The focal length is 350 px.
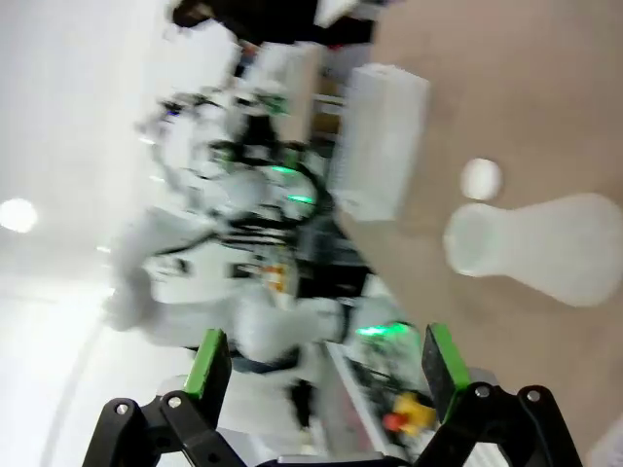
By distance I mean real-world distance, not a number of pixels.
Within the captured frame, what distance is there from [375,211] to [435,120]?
20.4 centimetres

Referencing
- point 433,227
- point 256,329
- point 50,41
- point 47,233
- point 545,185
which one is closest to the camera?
point 545,185

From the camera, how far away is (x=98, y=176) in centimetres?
361.8

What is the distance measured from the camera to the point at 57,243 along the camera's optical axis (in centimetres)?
367.1

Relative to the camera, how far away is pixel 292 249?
6.805ft

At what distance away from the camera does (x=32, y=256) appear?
3498 millimetres

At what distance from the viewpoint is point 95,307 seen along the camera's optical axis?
3.083 meters

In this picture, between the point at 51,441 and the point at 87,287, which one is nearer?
the point at 51,441

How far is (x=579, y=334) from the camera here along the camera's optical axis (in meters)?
0.262

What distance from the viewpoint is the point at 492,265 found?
0.201 m

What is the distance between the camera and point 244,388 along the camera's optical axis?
2751mm

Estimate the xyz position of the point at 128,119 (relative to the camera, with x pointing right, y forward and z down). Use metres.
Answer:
(-2.118, 3.510, -1.378)

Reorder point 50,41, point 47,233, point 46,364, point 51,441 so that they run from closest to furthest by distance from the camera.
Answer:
point 51,441, point 46,364, point 50,41, point 47,233

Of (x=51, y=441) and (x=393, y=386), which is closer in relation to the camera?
(x=393, y=386)

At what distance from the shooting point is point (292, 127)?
1831 mm

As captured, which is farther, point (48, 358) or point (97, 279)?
point (97, 279)

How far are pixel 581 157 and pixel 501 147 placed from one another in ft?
0.417

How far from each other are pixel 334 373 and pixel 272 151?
79.8 cm

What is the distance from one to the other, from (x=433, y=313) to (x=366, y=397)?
503mm

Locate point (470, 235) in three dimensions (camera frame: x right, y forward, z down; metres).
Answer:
(0.103, 0.216, -0.002)

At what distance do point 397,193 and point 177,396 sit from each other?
59.4 cm

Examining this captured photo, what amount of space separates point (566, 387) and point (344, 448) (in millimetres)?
853

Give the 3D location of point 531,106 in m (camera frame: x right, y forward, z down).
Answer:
(0.256, 0.338, -0.156)
